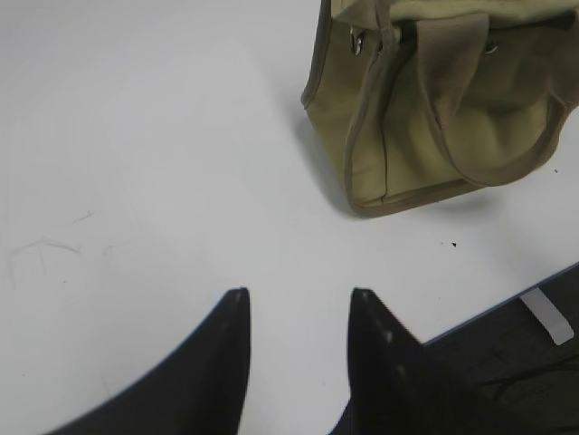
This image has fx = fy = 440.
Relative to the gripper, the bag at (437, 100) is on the right.
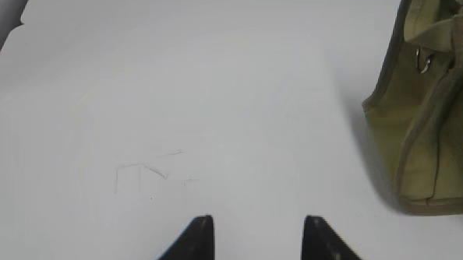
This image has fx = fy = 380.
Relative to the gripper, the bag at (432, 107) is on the right.
